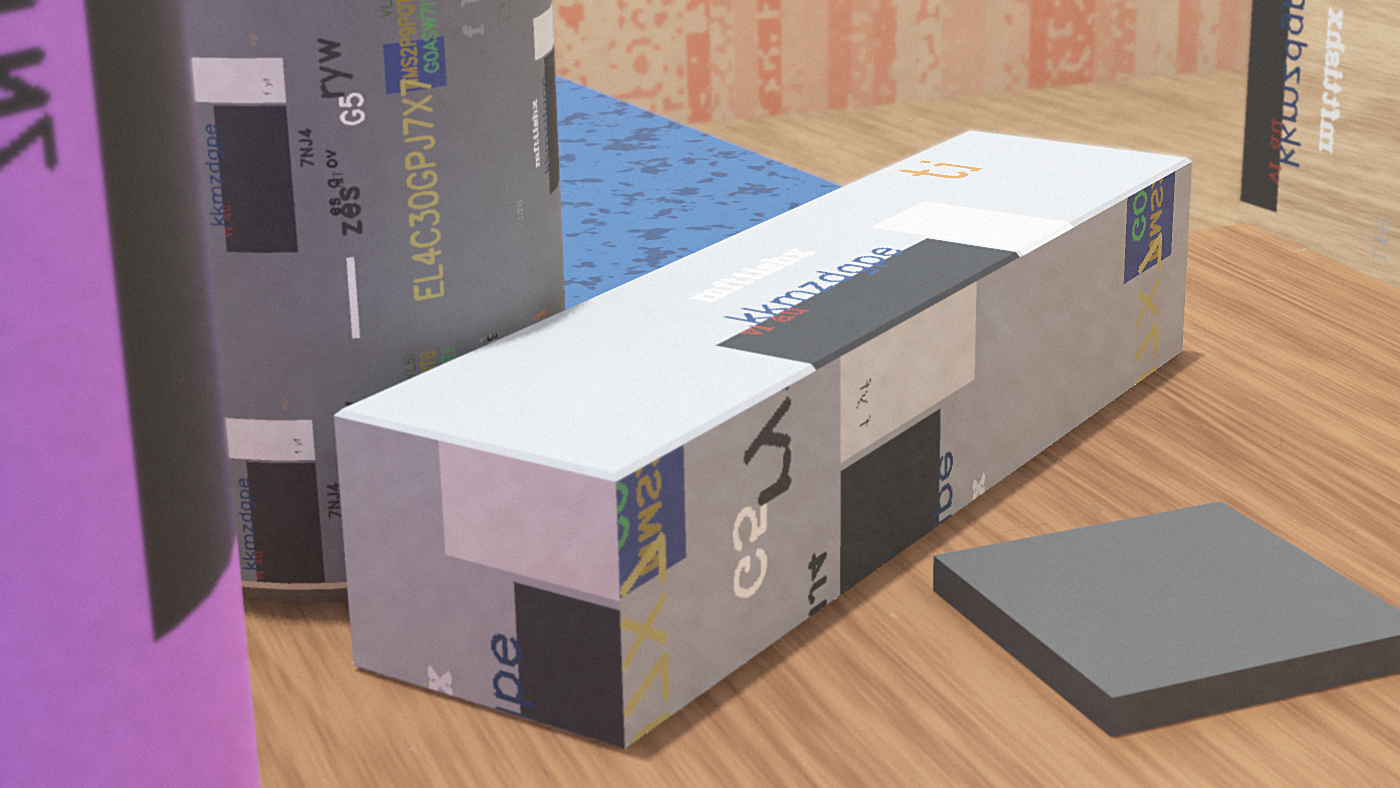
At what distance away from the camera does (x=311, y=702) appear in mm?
324

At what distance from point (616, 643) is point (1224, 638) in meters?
0.086

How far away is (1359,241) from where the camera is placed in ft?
2.773

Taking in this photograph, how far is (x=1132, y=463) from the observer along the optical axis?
402 millimetres

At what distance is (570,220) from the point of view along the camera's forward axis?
55.8 centimetres

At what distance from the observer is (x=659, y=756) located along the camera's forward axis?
0.307 metres

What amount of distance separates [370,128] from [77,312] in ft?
0.491

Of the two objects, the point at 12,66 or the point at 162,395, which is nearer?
the point at 12,66

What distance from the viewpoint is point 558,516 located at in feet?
0.991

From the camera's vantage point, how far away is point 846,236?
1.296 feet

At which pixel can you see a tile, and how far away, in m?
(1171, 615), 0.331 m

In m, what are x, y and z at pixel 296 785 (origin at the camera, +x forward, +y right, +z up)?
(0.302, -0.052, -0.051)

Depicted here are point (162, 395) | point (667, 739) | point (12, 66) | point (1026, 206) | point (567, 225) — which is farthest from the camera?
point (567, 225)

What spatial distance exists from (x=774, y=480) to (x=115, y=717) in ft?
0.488

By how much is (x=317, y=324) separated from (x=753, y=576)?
0.237ft

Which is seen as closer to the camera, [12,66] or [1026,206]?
[12,66]

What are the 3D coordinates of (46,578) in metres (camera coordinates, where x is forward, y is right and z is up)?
(0.184, -0.051, -0.015)

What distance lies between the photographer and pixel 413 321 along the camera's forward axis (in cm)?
34.0
